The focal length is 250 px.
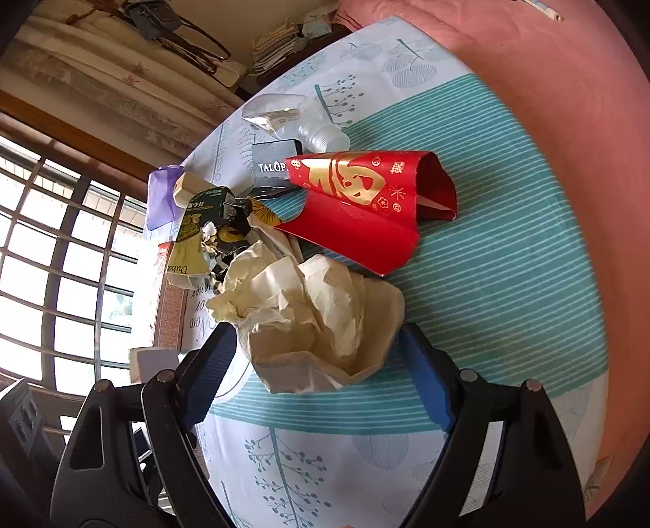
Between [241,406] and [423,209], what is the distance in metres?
0.206

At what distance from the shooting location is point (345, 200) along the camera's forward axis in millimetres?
149

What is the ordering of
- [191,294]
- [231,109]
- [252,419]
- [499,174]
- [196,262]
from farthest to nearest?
[231,109] > [191,294] > [196,262] > [252,419] > [499,174]

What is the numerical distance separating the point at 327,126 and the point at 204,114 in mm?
862

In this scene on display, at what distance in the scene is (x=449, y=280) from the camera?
0.121 meters

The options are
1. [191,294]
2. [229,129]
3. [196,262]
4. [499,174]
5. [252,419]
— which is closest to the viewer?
[499,174]

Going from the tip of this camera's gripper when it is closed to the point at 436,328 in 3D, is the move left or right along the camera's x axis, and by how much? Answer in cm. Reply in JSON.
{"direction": "right", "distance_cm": 6.2}

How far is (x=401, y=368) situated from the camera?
122 millimetres

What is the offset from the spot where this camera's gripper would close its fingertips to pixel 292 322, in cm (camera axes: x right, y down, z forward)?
(-1.3, -0.6, -2.1)

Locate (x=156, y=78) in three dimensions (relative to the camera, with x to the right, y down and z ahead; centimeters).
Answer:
(-57.5, -62.3, 57.8)

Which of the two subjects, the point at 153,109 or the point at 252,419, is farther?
the point at 153,109

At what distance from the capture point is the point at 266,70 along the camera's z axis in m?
0.797

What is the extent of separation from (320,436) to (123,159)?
3.096 feet

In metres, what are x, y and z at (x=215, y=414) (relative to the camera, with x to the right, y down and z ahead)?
(-0.102, 0.160, 0.195)

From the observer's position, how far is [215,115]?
0.811m

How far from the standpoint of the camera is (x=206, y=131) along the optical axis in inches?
31.35

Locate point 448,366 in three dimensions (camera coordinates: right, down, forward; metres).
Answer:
(0.049, 0.042, 0.077)

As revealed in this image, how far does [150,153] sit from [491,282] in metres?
1.013

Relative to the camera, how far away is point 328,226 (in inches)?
6.32

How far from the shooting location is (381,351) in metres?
0.115

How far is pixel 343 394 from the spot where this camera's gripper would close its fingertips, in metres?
0.053

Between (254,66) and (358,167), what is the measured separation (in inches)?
43.00

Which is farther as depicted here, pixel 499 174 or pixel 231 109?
pixel 231 109

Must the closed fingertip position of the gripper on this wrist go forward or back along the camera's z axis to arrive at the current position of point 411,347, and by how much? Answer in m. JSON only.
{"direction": "back", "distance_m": 0.033}

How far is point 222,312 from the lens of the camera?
0.120m

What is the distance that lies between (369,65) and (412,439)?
0.323m

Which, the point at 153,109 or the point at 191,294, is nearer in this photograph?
the point at 191,294
